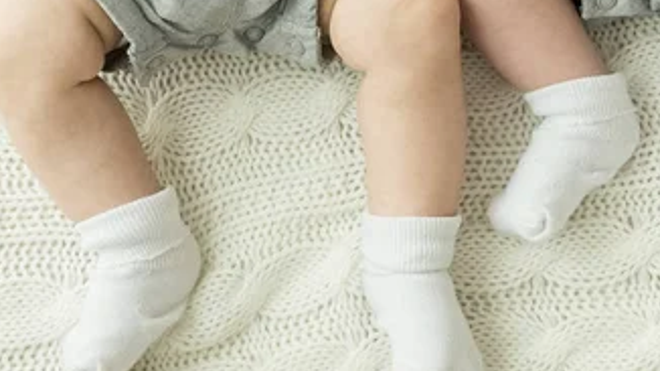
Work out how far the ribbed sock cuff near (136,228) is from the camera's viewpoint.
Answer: 89.6 cm
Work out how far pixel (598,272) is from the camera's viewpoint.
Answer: 92.8 cm
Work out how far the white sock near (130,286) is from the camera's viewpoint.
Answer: 89.7 cm
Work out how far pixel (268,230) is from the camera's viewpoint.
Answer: 93.2 cm
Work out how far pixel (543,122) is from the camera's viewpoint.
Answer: 92.9 cm
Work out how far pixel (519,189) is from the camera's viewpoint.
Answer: 92.0 cm
